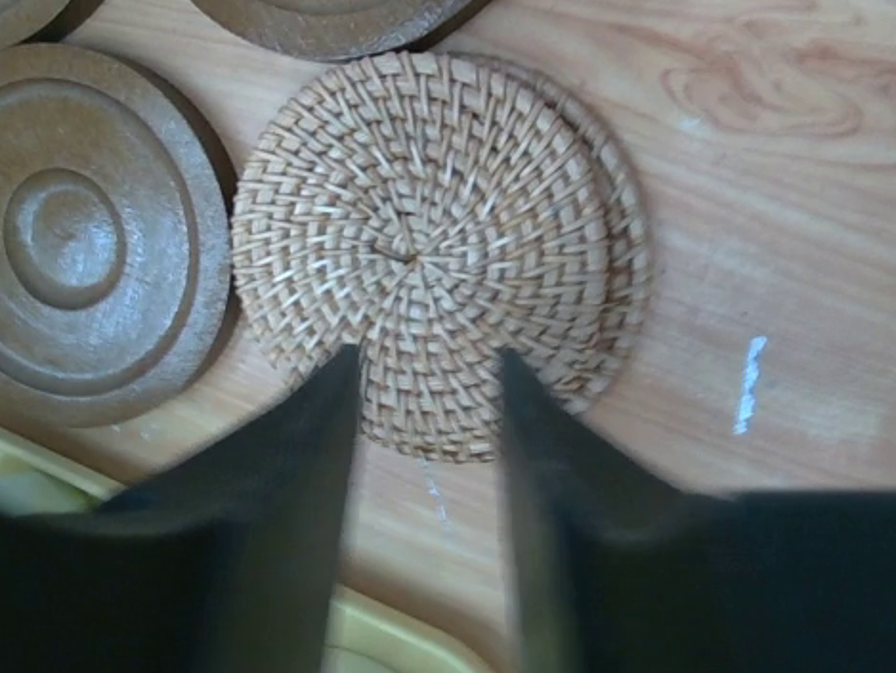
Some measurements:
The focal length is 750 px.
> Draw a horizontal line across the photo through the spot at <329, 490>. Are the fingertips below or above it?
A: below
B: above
B
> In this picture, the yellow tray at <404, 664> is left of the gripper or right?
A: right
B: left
B
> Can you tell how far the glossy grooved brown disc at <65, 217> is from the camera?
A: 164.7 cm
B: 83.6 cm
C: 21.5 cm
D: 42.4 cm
C
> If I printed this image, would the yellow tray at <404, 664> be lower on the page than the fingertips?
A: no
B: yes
B
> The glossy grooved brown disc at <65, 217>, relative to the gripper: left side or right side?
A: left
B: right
A
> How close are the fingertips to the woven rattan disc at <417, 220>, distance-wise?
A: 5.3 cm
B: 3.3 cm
A
